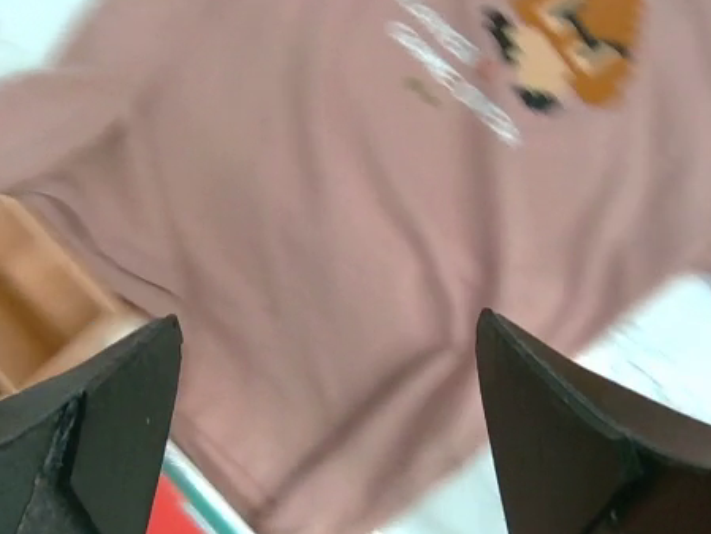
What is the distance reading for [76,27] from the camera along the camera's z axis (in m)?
0.39

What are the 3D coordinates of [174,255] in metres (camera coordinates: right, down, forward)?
(-0.117, -0.007, 0.397)

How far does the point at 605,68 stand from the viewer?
1.450 feet

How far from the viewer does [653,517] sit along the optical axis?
69 millimetres

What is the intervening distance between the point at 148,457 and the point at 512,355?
0.07 m

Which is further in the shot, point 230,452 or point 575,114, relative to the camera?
point 575,114

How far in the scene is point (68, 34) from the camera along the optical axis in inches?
15.45

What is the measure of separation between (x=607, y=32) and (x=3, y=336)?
0.44 metres

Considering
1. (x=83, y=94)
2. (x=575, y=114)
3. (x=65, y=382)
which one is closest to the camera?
(x=65, y=382)

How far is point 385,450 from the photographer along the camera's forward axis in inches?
16.14

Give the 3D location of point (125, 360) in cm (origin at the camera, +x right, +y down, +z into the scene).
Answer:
(-4.1, 1.7, 11.0)

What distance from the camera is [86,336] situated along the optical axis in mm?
307

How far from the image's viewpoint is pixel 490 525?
42.0 cm

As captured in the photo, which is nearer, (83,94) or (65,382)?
(65,382)

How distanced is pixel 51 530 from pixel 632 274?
16.91 inches

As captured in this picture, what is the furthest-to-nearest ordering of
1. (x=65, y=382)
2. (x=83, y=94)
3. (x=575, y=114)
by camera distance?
(x=575, y=114) → (x=83, y=94) → (x=65, y=382)

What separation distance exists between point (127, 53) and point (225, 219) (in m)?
0.13

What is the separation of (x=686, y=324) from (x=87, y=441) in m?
0.45

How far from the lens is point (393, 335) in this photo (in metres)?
0.41

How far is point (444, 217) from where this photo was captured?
0.42 metres

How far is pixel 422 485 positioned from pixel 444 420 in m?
0.04

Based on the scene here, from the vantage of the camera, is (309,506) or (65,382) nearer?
(65,382)

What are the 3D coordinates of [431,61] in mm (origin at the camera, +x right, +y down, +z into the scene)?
(52, -141, 425)
